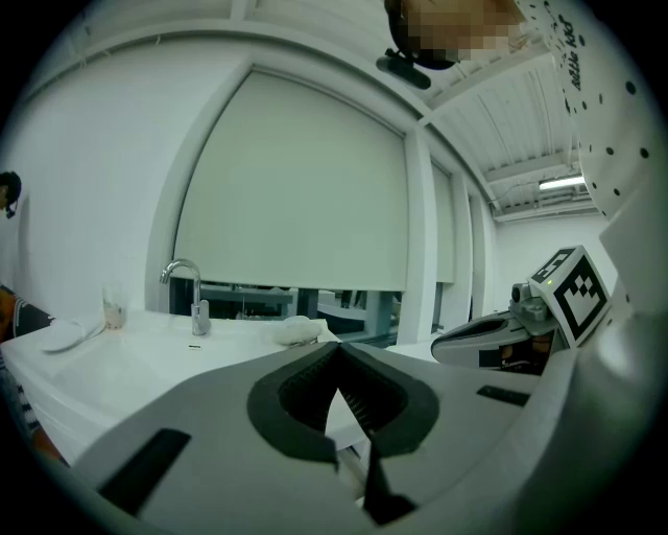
Input: I'd like to know which is nearer the camera: the surface at (403, 335) or the surface at (255, 273).
Output: surface at (255, 273)
Input: Does the surface at (337, 329) appear closer to the camera than the surface at (191, 228) in this picture? Reply YES or NO.
Output: NO
Input: Of the surface at (436, 159) and the surface at (402, 310), which is a longer way from the camera?
Output: surface at (436, 159)
Input: What's the range from the camera to the surface at (365, 271) (feet)?
Output: 3.5
